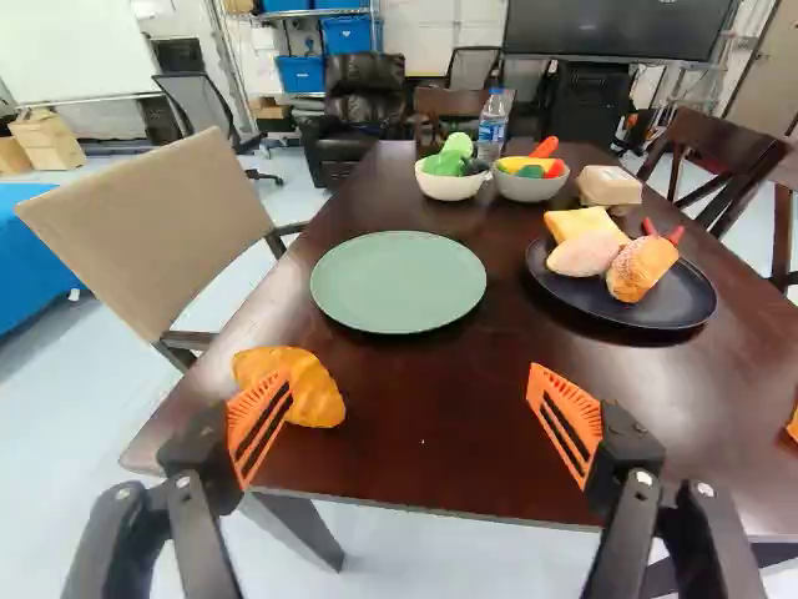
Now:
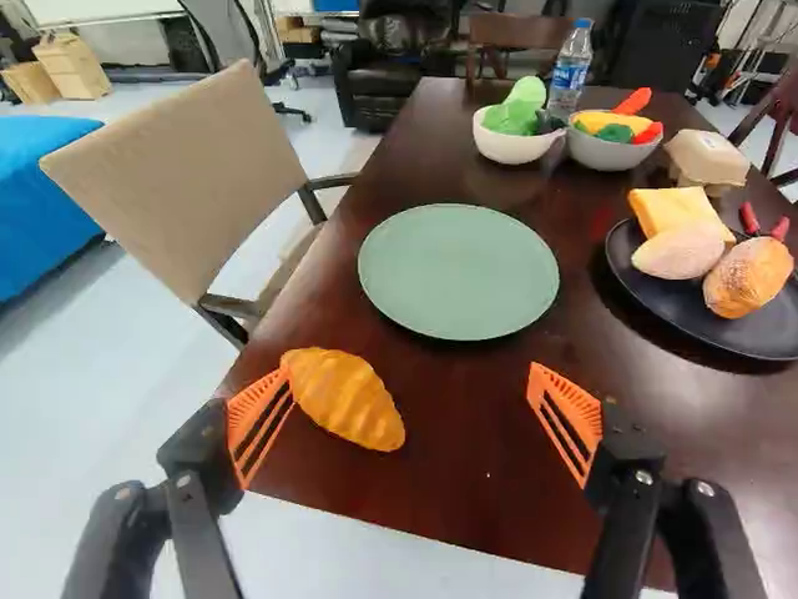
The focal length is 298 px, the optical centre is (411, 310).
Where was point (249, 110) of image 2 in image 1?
[219, 167]
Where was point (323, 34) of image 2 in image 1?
[293, 111]
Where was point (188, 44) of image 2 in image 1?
[165, 120]
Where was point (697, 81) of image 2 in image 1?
[620, 137]
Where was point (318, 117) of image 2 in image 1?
[290, 181]
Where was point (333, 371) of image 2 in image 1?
[278, 361]
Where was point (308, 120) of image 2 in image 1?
[280, 183]
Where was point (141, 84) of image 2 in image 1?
[116, 156]
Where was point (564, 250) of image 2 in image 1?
[493, 262]
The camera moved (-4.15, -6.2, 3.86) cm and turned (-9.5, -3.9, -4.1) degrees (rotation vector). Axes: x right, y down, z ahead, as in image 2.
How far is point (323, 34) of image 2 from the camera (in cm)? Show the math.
In image 1: (293, 111)
Lens distortion: small
With the camera's turn undone = (293, 111) rotated by (9.5, 3.9, 4.1) degrees = (319, 28)
Shift in y = 28 - 34 = -6 px, too small to triangulate
Depth by eye ~ 279.4 cm
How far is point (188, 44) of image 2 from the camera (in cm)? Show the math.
In image 1: (165, 120)
Lens distortion: too large to triangulate
Depth by eye ~ 331.7 cm
